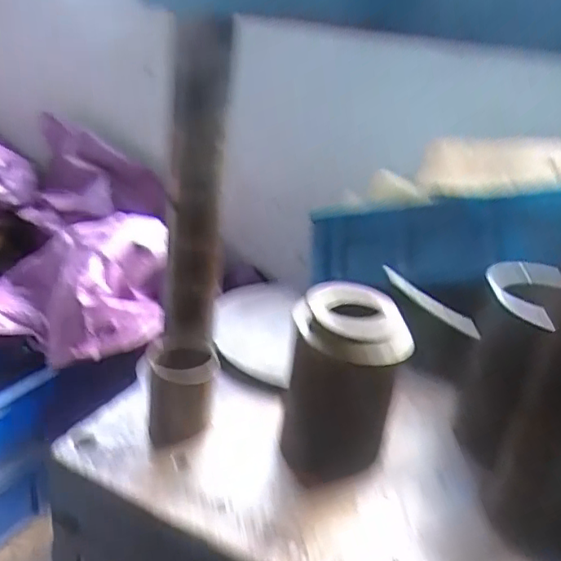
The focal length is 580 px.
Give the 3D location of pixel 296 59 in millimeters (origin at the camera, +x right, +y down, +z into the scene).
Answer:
(24, -332, 876)

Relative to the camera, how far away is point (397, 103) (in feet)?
3.974

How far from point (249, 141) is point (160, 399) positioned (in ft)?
2.081

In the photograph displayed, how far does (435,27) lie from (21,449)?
1013 mm

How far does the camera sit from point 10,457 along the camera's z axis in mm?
916

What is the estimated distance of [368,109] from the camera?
118.9 cm

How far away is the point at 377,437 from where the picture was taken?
60.2 cm

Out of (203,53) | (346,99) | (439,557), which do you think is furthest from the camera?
(346,99)

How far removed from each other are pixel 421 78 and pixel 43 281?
82.8 cm

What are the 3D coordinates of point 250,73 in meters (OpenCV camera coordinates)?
(-0.043, -0.299, 0.841)

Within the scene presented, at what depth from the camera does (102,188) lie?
1245mm

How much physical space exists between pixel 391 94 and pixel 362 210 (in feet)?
1.443

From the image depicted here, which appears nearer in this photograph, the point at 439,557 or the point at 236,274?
the point at 439,557

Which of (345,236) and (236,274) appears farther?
(236,274)

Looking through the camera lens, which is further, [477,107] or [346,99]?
[477,107]

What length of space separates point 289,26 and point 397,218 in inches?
11.59

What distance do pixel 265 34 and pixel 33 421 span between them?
0.681 metres

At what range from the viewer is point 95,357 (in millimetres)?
894

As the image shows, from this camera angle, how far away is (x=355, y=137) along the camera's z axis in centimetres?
126.8

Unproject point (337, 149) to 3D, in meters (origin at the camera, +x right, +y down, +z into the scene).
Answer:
(0.125, -0.290, 1.287)

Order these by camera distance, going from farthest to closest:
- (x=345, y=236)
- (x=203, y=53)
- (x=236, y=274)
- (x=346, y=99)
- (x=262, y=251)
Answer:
(x=262, y=251) > (x=236, y=274) > (x=346, y=99) > (x=345, y=236) > (x=203, y=53)

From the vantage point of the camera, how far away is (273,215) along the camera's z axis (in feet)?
4.628

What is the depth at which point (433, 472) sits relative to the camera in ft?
2.050
